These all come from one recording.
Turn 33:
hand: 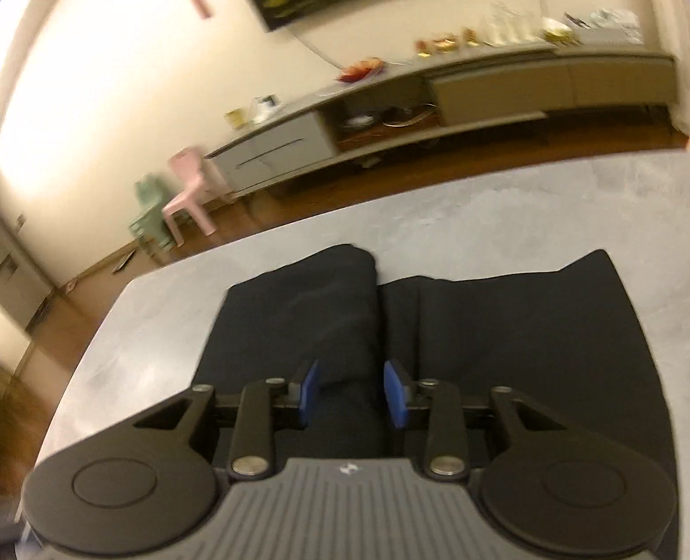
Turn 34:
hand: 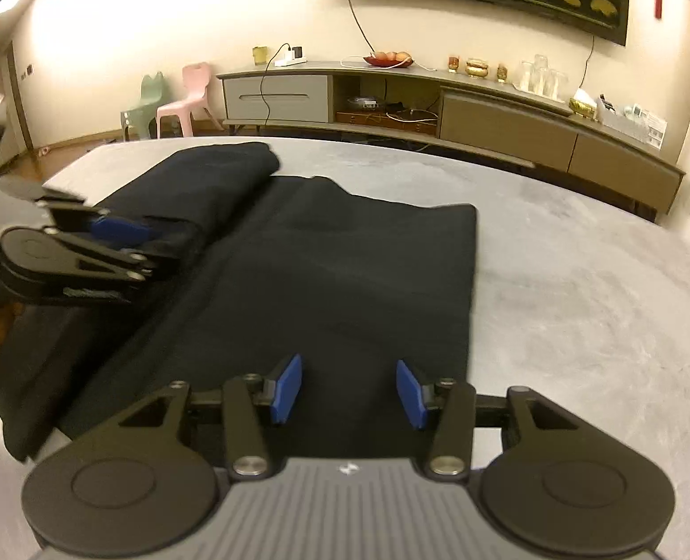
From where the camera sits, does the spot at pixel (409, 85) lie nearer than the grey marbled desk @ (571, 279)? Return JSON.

{"value": false}

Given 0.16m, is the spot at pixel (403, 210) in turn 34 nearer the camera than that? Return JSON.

{"value": false}

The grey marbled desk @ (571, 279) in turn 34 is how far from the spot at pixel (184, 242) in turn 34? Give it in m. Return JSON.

{"value_m": 0.30}

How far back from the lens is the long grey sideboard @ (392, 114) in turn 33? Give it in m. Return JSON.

{"value_m": 1.39}

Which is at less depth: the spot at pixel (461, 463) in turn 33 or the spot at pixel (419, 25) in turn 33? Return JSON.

{"value": "spot at pixel (461, 463) in turn 33"}

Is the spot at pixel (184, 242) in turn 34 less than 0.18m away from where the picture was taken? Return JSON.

{"value": false}

